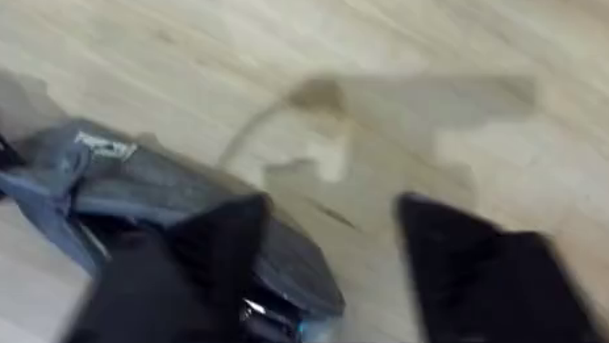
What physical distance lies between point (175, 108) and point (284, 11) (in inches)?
4.03

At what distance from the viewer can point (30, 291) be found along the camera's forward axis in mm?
358

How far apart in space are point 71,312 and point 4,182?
0.438ft

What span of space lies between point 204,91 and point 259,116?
0.04 metres

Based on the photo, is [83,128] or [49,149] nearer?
[49,149]

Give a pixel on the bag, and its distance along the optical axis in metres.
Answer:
[153,199], 0.280 metres

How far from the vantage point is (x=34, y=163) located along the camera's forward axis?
280mm

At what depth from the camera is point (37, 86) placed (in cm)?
34.7

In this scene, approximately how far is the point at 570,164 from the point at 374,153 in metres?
0.14

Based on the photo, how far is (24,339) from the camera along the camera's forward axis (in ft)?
1.19

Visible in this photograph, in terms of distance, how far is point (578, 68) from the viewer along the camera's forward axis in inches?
12.98

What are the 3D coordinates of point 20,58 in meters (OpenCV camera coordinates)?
(-0.198, -0.079, 0.346)

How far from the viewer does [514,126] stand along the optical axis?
0.34 meters

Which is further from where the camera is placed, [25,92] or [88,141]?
[25,92]

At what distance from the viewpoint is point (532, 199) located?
0.34 meters

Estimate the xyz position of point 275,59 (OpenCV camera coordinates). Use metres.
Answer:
(-0.020, -0.078, 0.338)

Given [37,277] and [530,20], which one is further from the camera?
[37,277]

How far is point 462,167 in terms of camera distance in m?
0.34
